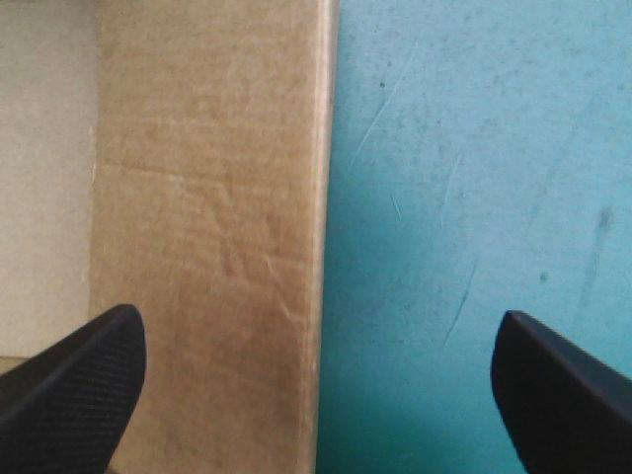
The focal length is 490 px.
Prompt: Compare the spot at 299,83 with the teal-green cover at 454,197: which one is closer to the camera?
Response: The spot at 299,83

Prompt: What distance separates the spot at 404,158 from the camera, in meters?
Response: 0.226 meters

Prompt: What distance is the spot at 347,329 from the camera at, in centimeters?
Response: 23.6 centimeters

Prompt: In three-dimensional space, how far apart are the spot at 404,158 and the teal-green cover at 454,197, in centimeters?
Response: 3.0 centimeters

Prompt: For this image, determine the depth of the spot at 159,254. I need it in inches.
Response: 6.2 inches

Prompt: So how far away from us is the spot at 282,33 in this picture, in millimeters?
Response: 124 millimeters

